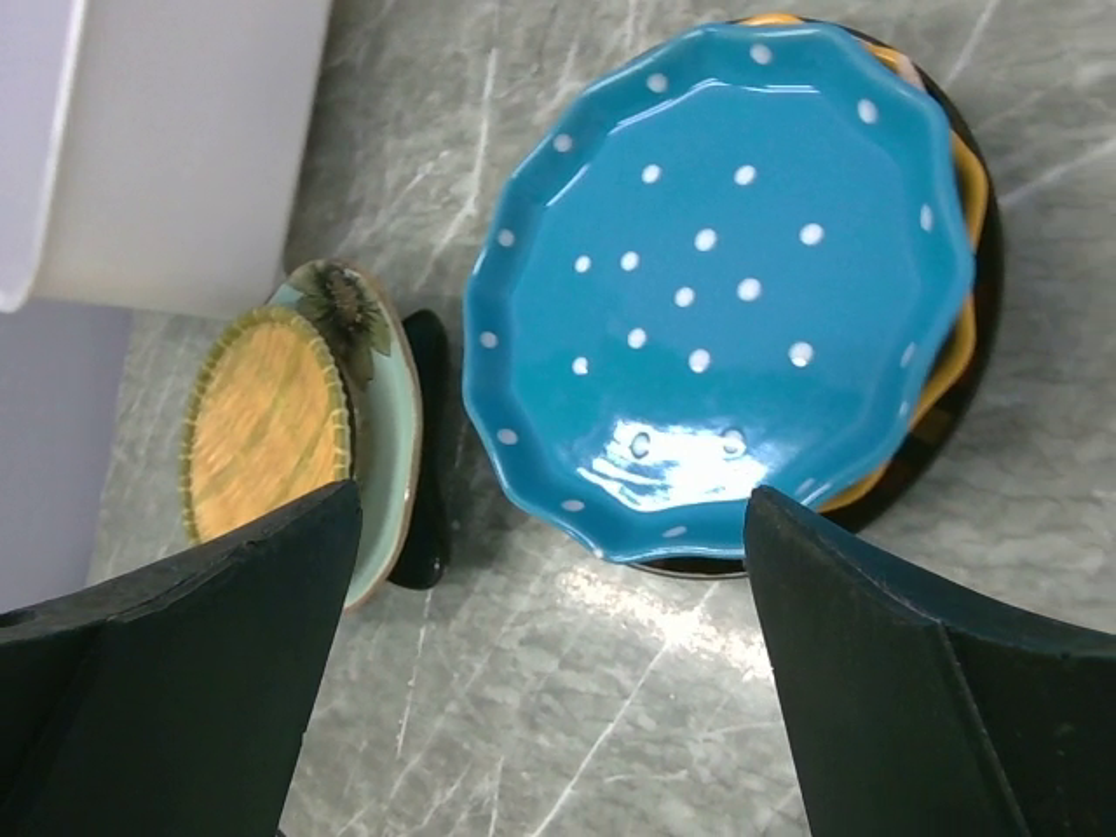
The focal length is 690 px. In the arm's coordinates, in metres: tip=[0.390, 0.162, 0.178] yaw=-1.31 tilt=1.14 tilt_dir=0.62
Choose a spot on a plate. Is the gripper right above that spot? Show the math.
Plate: at (687, 279)
Going straight down, the gripper lands at: (807, 505)
Offset right in the image ≈ -0.020 m
Offset up in the image ≈ 0.083 m
Image right, in the arm's axes = (cos(yaw), sin(yaw)) = (cos(-1.31), sin(-1.31)) = (0.258, -0.966)
Image up, in the arm's axes = (-sin(yaw), cos(yaw)) = (0.966, 0.258)
Move = offset right × image right + offset up × image up = -0.020 × (0.258, -0.966) + 0.083 × (0.966, 0.258) = (0.075, 0.041) m
New position = tip + move = (0.390, 0.162) + (0.075, 0.041) = (0.465, 0.203) m
Length of the move = √(0.075² + 0.041²) = 0.085 m
Lined up (within 0.02 m)? 0.085 ≥ 0.02, so no
